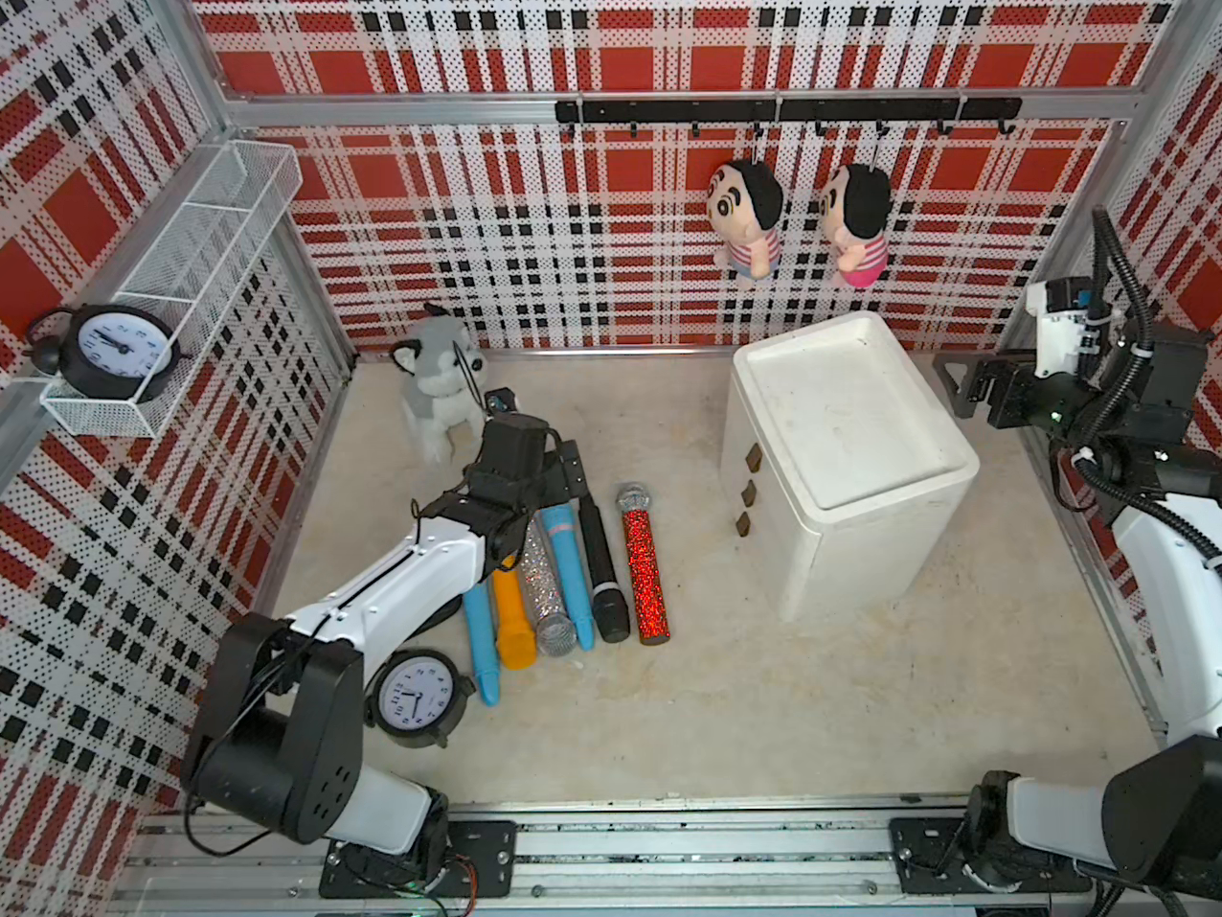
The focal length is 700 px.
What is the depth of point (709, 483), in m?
1.071
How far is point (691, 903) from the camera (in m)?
0.728
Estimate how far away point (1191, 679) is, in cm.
44.2
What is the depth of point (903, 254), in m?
1.143
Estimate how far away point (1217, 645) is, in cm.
43.8
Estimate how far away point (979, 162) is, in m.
1.006
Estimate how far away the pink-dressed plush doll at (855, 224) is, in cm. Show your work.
Opposite edges: (855, 163), (855, 286)
True size ≈ 17.0 cm
Apparent size = 286 - 163 = 123 px
Depth = focal length * true size / apparent size = 700 * 17.0 / 123 = 96.7 cm
